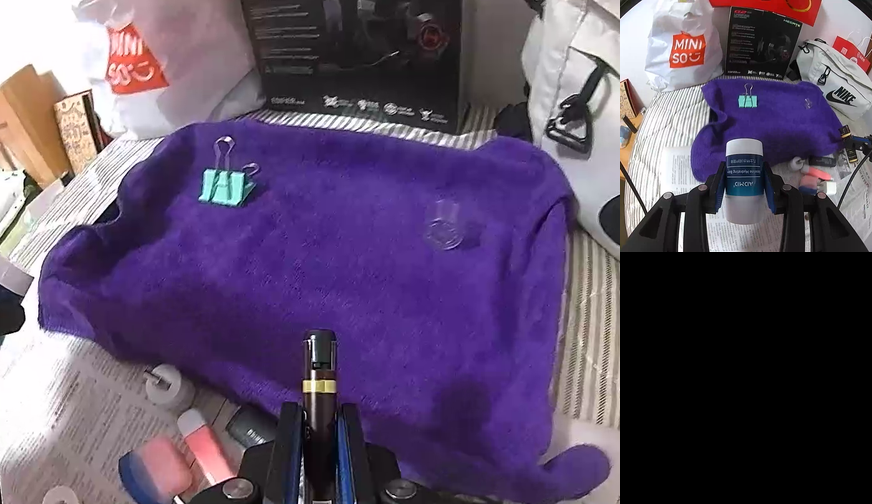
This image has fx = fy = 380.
What depth does the camera see the clip @ (225, 187) at?
Answer:
Close to 12.0 in.
Could you check if the newspaper @ (74, 411) is closer to the camera than 20 in? Answer yes or no.
Answer:
yes
Work out how far the grey plug @ (162, 383) is from the camera's viewpoint.
Answer:
About 7.3 in from the camera.
